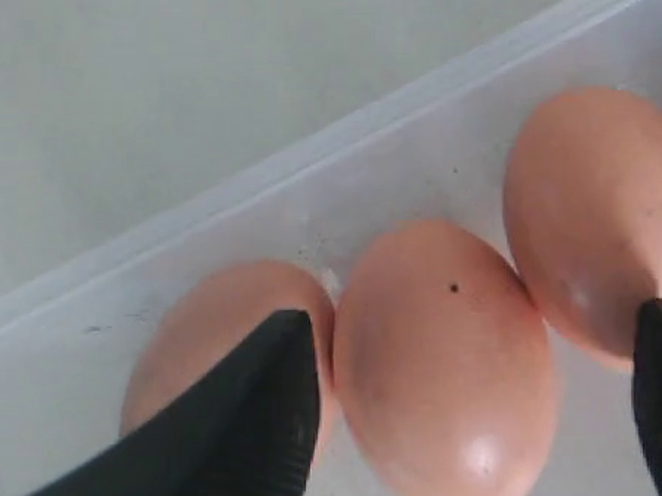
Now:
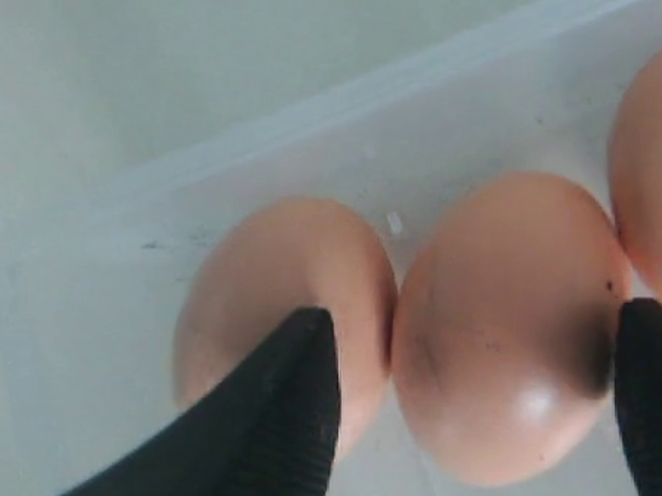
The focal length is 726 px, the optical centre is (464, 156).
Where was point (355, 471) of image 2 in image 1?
hidden
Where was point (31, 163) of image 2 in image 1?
out of view
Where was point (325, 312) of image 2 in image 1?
on the gripper
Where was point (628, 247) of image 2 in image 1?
moved
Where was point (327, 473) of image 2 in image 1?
on the gripper
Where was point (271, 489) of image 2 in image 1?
on the gripper
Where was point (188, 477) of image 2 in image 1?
on the gripper
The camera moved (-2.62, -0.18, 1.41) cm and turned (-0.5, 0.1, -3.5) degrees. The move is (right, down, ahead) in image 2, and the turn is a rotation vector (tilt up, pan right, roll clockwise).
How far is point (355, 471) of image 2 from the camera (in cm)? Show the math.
Match in image 1: hidden, so can't triangulate
Depth ≈ 16.9 cm
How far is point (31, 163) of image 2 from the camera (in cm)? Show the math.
Match in image 1: out of view, so can't triangulate
Depth ≈ 19.1 cm
